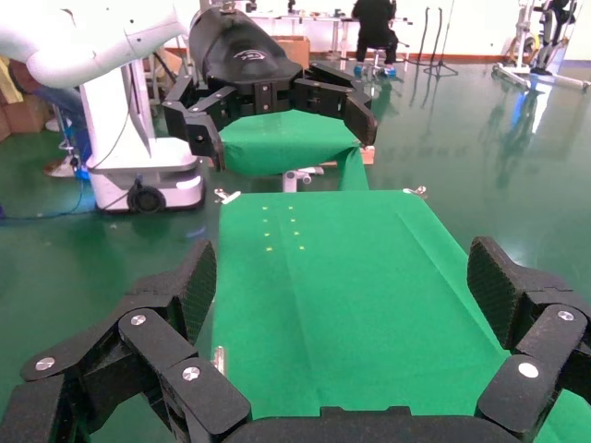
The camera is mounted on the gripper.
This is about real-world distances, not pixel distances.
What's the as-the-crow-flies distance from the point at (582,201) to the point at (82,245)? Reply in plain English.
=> Roughly 2.41 metres in a straight line.
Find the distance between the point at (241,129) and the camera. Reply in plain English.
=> Around 1.53 metres.
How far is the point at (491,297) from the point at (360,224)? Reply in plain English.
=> That's roughly 0.84 metres.
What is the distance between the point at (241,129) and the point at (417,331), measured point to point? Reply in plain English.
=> They're about 1.08 metres apart.
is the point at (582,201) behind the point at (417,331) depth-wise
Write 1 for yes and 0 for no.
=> 1
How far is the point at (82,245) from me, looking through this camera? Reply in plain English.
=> Roughly 1.67 metres from the viewpoint.
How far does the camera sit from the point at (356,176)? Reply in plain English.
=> 1.42 metres from the camera.
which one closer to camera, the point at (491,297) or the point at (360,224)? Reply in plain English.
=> The point at (491,297), by the look of it.
